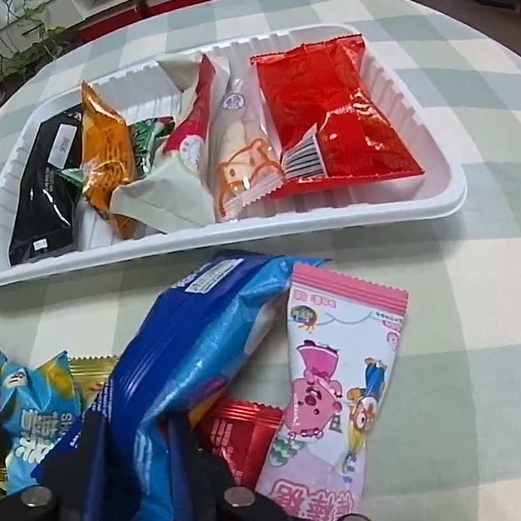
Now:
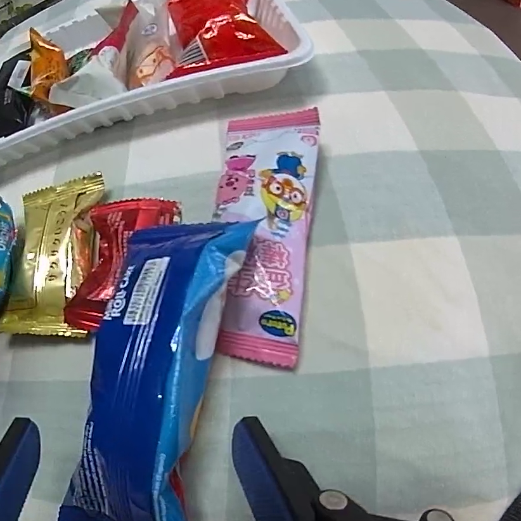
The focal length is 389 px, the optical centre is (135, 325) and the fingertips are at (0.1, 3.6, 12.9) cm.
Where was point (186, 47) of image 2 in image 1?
[291, 143]
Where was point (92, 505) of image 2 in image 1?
out of view
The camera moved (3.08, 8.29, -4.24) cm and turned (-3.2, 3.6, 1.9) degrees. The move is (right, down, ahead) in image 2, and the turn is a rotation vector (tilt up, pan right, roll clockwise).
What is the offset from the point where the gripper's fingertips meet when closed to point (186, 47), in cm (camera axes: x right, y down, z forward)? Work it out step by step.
Match in image 1: (291, 143)
Lens distortion: too large to triangulate
Depth ~ 20.8 cm
Right of the camera ~ 3.4 cm
Down from the camera ~ -18.4 cm
Offset = (right, down, depth) - fingertips = (3.4, -18.4, 20.8) - (0.1, 3.6, 12.9) = (3.3, -22.0, 7.9) cm
If I closed now, would that point be between the fingertips? no
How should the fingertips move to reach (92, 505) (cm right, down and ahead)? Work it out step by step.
Match in image 1: out of view, so can't triangulate
Depth ~ 12.3 cm
Right of the camera ~ -1.5 cm
Down from the camera ~ 6.2 cm
Offset = (right, down, depth) - fingertips = (-1.5, 6.2, 12.3) - (0.1, 3.6, 12.9) = (-1.6, 2.6, -0.6) cm
If I closed now, would that point be between the fingertips? no
